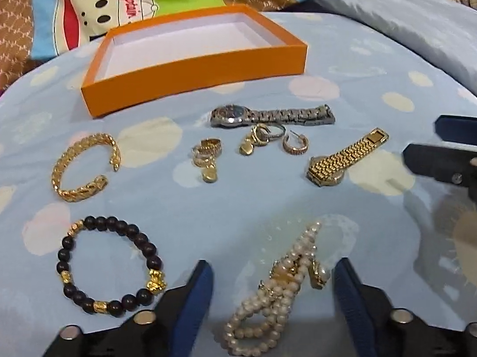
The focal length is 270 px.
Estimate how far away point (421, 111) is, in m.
0.227
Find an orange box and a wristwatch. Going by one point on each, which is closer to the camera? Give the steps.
Orange box: pixel (152, 58), depth ≈ 27.0 cm
Wristwatch: pixel (226, 116), depth ≈ 19.0 cm
Comparison: 19.0 < 27.0
Closer to the camera: wristwatch
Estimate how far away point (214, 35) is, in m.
0.319
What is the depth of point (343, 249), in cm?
13.6
